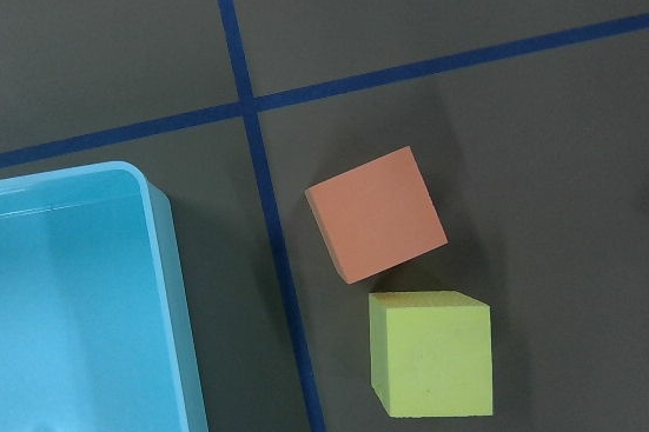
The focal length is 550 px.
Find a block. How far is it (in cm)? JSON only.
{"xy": [430, 341], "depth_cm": 32.0}
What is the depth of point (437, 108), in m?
0.37
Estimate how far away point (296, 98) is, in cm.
37.3
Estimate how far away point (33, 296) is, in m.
0.38
